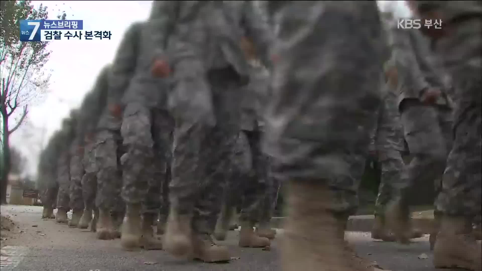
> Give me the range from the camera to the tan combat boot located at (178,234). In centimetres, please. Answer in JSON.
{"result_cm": 408.0}
